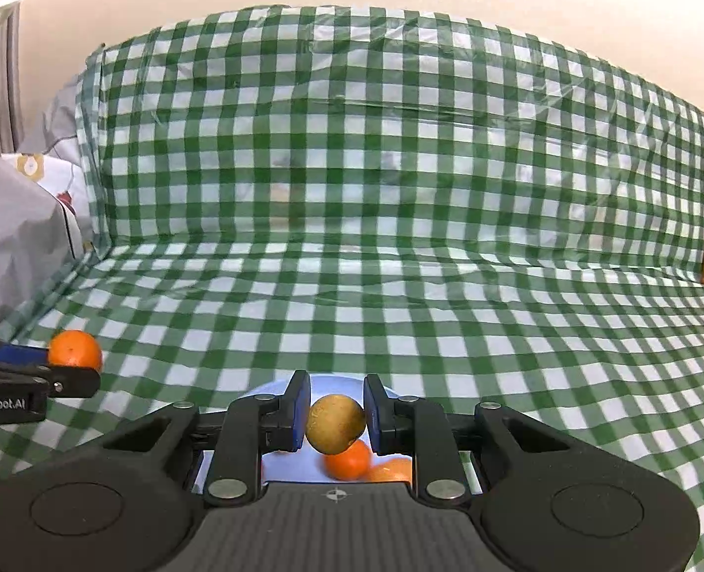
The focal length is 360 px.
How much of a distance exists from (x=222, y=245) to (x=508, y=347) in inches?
19.27

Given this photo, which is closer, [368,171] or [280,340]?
[280,340]

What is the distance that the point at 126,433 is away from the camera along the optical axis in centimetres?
7.1

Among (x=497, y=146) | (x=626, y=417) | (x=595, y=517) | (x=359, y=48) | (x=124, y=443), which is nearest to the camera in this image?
(x=595, y=517)

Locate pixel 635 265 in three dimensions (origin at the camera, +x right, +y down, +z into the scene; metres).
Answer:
(0.637, -0.049, 0.650)

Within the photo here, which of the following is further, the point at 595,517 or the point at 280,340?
the point at 280,340

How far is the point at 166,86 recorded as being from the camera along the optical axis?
21.33 inches

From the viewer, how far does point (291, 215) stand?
631mm

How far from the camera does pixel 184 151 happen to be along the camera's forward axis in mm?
572

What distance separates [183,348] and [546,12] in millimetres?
919

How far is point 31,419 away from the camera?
0.361 feet

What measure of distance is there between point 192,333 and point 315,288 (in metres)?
0.18

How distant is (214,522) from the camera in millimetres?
46

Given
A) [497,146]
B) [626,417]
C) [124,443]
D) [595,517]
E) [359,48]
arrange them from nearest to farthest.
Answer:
[595,517] → [124,443] → [626,417] → [359,48] → [497,146]

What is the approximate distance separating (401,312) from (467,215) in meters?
0.26

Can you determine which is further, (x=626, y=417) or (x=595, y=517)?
(x=626, y=417)

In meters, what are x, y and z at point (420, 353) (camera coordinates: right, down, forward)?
(0.080, 0.078, 0.425)

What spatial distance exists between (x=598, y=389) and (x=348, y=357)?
0.31 m

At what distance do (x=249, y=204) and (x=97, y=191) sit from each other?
293 mm

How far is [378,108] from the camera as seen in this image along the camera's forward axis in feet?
1.89

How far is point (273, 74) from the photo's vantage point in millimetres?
550

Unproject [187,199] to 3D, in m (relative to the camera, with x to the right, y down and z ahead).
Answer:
(-0.293, -0.157, 0.606)

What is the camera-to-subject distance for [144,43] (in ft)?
1.70
